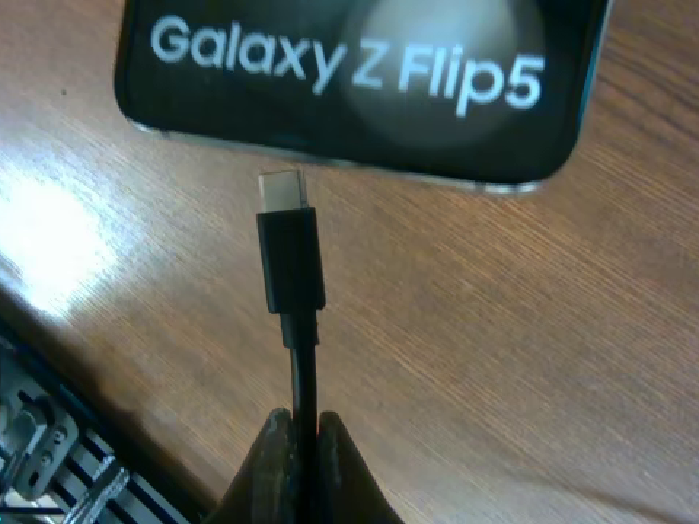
<question>Need the closer of the point at (6, 60) and the point at (427, 28) to the camera.
(1) the point at (427, 28)
(2) the point at (6, 60)</question>
<answer>1</answer>
<question>Need the closer of the point at (465, 312) and the point at (274, 112) to the camera.
(1) the point at (465, 312)
(2) the point at (274, 112)</question>
<answer>2</answer>
<question>Need the closer of the point at (208, 236) and the point at (663, 368) to the camera.
(1) the point at (208, 236)
(2) the point at (663, 368)</question>
<answer>2</answer>
<question>What's the camera's distance to the point at (134, 367)?
(1) 22.4 in
(2) 12.1 in</question>
<answer>2</answer>
<question>What distance is there between the point at (208, 236) and the point at (427, 28)?
(1) 2.8 in
(2) 5.3 in
(3) 10.0 in</question>
<answer>3</answer>
